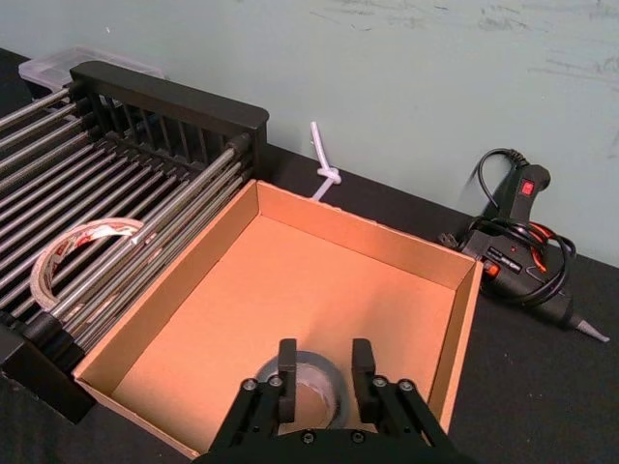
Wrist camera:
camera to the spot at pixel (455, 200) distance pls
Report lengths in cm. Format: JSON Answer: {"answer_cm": 37.5}
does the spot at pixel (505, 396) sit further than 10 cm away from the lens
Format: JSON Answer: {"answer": true}
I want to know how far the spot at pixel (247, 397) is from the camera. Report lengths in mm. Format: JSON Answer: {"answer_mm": 149}
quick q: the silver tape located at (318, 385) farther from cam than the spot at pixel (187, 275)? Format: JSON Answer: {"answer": false}
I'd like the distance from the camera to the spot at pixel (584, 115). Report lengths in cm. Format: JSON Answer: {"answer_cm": 27.7}
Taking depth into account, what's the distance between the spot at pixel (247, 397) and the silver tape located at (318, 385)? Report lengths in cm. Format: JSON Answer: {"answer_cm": 10.4}
